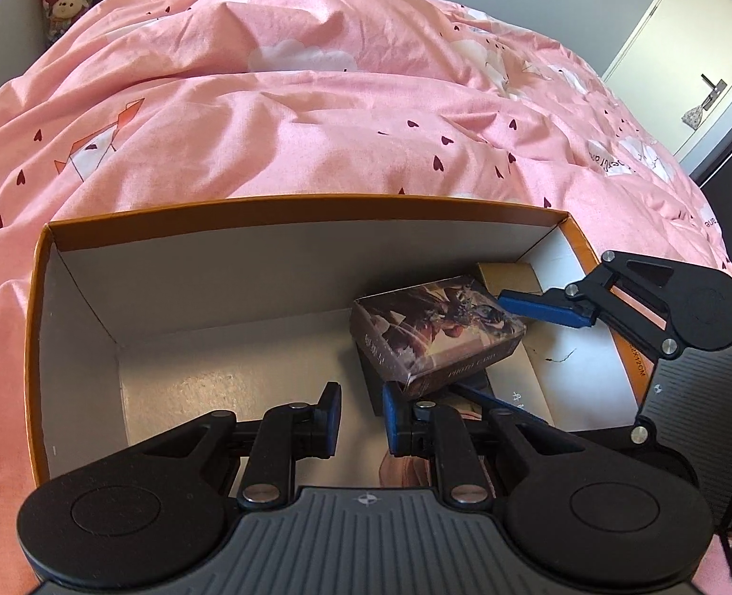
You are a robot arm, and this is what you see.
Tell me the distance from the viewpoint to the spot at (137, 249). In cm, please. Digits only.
11
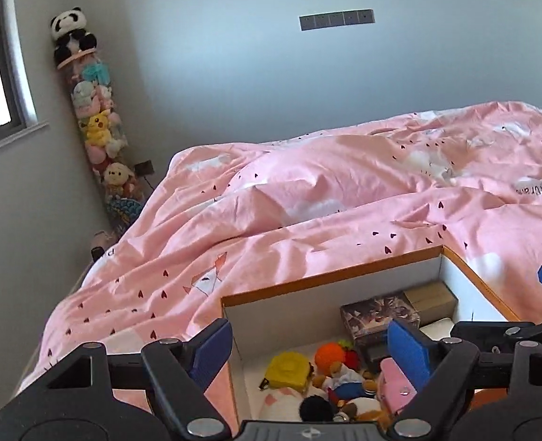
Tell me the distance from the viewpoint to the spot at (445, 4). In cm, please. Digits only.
167
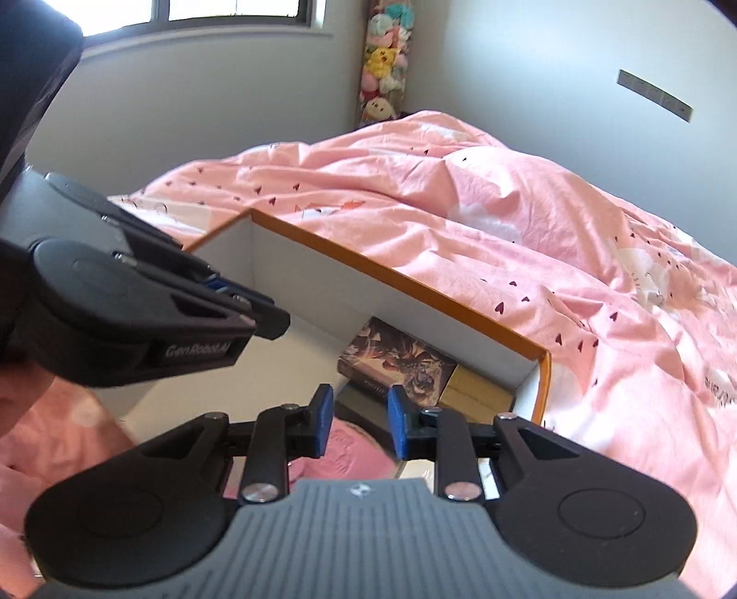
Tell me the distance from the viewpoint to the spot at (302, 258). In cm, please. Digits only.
31
